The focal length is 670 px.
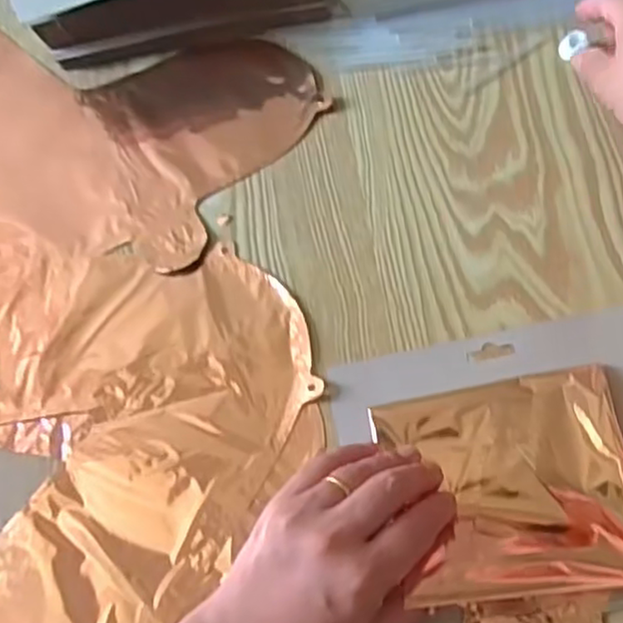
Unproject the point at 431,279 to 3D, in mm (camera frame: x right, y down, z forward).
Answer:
(77, -19, 413)

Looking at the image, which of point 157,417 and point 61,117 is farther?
point 61,117

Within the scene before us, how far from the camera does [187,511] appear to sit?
1.251 ft

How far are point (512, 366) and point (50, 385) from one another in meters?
0.27

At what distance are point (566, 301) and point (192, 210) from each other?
0.820ft

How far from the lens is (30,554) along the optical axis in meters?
0.39

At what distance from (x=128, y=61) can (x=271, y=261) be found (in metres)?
0.21

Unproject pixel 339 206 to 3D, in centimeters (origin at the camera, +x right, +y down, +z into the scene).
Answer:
(2.3, -6.8, 45.0)

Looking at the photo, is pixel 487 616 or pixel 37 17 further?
pixel 37 17

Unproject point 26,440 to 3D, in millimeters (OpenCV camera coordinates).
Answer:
(-156, 75, 420)

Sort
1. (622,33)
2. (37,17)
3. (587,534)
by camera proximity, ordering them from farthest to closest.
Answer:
1. (37,17)
2. (622,33)
3. (587,534)

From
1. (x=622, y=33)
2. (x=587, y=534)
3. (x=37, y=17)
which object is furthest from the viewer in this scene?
(x=37, y=17)

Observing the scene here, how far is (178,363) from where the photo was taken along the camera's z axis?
42.1 cm

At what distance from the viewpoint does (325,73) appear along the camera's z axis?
1.633 ft

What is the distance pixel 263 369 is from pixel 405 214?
0.445 feet

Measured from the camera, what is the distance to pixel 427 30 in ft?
1.63

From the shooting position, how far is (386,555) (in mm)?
295

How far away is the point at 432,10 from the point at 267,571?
416 mm

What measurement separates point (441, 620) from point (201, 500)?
145mm

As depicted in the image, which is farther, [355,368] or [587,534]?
[355,368]

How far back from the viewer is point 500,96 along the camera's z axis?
18.29 inches

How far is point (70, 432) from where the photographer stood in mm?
418

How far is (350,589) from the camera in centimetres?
28.7
